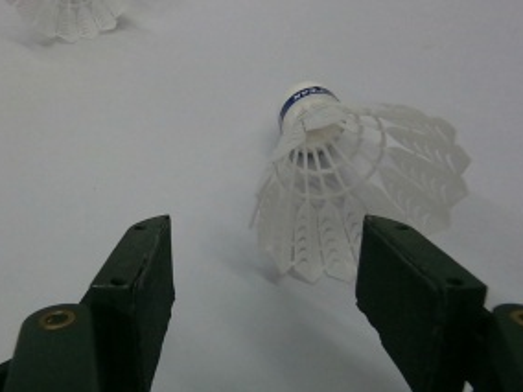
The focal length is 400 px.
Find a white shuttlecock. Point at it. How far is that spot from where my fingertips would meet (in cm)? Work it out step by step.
Where the fingertips would meet: at (263, 243), depth ≈ 11.2 cm
White shuttlecock: at (72, 21), depth ≈ 23.5 cm
Forward = object depth − fingertip depth = 23.5 − 11.2 = 12.3 cm
Right of the fingertips ≈ -10.3 cm
Down from the fingertips ≈ -12.5 cm
Distance = √(forward² + right² + down²) = √(12.3² + (-10.3)² + (-12.5)²) = 20.3 cm
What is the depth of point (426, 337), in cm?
7.1
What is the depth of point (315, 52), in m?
0.212
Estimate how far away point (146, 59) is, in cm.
21.2
